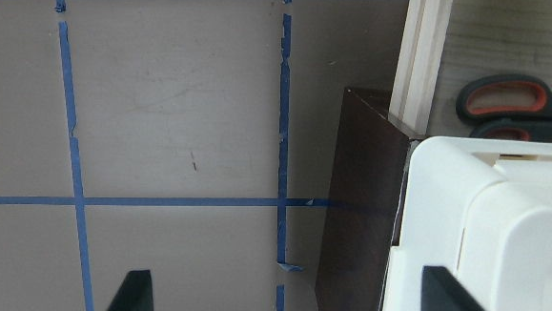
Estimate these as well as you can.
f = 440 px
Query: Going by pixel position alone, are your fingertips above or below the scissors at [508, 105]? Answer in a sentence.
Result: The fingertips appear below the scissors at [508, 105] in the shot.
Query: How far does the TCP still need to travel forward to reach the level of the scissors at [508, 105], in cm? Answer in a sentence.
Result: For the fingertips to be even with the scissors at [508, 105], the arm must advance 21.4 cm.
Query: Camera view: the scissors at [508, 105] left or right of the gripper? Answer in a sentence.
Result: The scissors at [508, 105] is positioned to the gripper's right.
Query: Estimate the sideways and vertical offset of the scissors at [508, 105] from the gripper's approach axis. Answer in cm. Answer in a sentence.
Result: To center the scissors at [508, 105] on the tool axis, the gripper moves 20.0 cm to the right and 4.7 cm up.
